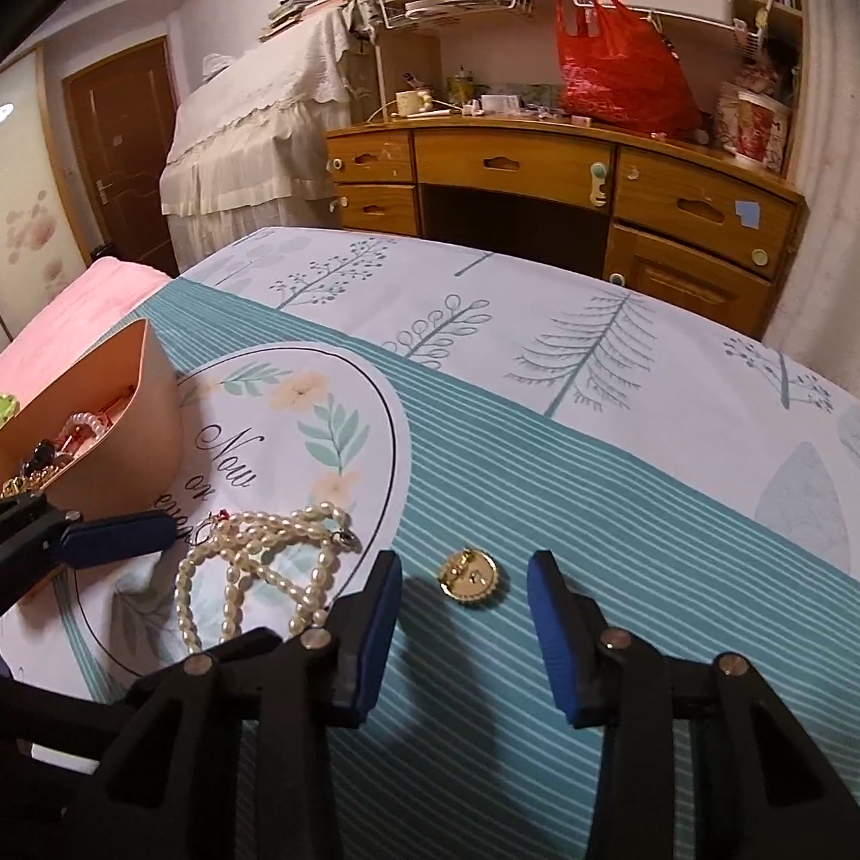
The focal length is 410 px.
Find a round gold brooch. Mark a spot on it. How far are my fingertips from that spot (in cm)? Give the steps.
Where the fingertips would meet: pixel (467, 567), depth ≈ 12.9 cm
Round gold brooch: pixel (468, 577), depth ≈ 12.5 cm
Forward = object depth - fingertip depth = 12.5 - 12.9 = -0.4 cm
Right of the fingertips ≈ 0.0 cm
Down from the fingertips ≈ 0.2 cm
Distance = sqrt(forward^2 + right^2 + down^2) = sqrt((-0.4)^2 + 0.0^2 + 0.2^2) = 0.4 cm
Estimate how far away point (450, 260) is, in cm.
27.8
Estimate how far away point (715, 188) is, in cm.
47.4
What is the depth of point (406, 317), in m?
0.23
